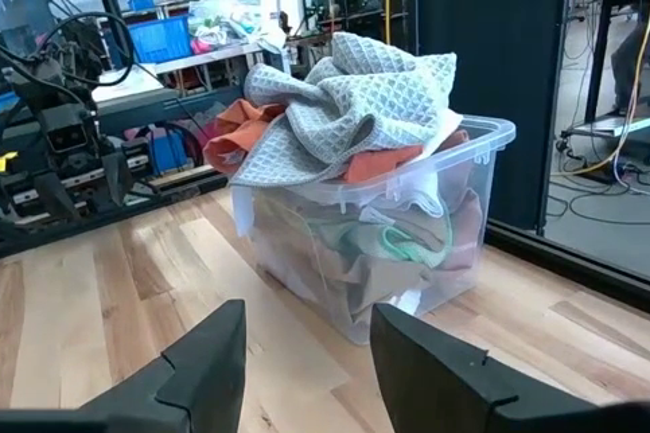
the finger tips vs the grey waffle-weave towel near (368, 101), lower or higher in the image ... lower
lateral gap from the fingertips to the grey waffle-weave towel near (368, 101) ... right by 0.06 m
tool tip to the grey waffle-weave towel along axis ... 0.21 m
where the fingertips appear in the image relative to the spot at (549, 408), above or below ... above
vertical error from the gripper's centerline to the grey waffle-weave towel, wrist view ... up by 0.04 m
